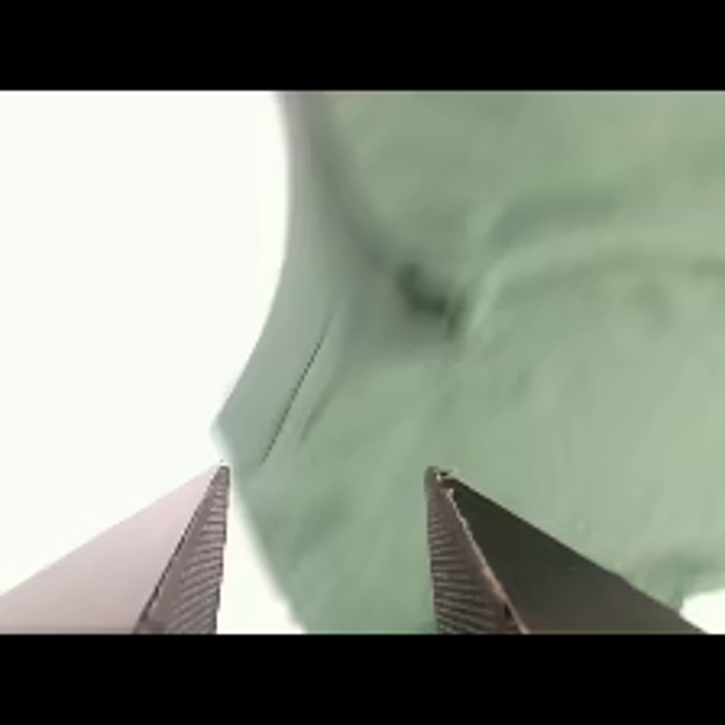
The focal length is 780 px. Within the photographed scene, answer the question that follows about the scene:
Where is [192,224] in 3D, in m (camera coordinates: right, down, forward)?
(-0.041, -0.043, 0.222)

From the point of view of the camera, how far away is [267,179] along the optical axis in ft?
0.738

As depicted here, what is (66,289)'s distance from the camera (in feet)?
0.702

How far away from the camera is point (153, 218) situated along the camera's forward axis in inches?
8.51

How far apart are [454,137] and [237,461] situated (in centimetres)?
12.8

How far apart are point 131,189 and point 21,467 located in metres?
0.089

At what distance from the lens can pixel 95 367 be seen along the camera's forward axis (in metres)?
0.228

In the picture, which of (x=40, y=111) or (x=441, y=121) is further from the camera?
(x=441, y=121)

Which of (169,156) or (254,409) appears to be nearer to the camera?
(169,156)

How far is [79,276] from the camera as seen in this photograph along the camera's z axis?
0.702ft

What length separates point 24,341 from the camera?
0.215m

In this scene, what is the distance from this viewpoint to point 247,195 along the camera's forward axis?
0.738 feet

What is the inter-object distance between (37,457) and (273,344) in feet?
0.260

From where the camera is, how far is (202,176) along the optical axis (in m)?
0.217

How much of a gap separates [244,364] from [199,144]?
7.1 cm

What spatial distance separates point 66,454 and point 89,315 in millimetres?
45

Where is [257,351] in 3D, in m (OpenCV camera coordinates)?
(-0.026, -0.008, 0.249)

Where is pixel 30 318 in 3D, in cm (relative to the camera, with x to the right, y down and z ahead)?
(-8.4, -1.5, 21.3)

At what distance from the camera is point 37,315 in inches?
8.41

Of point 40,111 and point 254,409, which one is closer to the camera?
point 40,111

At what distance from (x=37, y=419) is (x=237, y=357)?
62 mm
